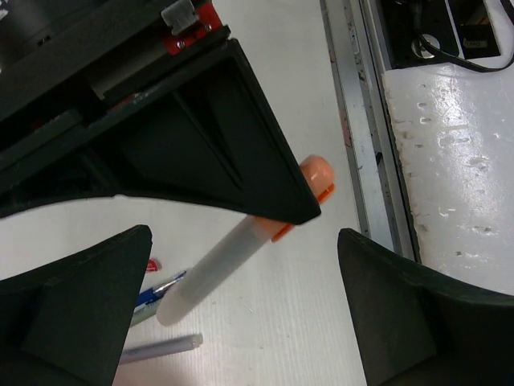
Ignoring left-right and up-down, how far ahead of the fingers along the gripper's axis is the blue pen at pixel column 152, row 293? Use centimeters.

Something like 3.7 cm.

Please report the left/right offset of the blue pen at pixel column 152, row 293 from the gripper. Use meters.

Best guess: 0.092 m to the left.

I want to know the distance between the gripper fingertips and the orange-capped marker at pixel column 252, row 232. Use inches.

I estimate 0.2 in.

